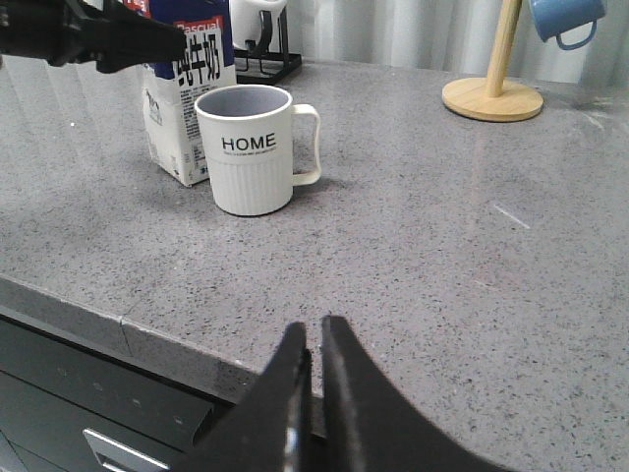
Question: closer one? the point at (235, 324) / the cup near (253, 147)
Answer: point at (235, 324)

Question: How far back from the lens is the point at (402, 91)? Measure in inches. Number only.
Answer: 26.5

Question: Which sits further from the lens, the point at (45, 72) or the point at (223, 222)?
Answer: point at (45, 72)

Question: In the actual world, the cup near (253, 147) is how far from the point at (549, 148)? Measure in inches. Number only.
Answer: 12.8

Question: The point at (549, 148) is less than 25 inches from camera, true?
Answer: Yes

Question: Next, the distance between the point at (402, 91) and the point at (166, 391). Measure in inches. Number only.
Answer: 19.3

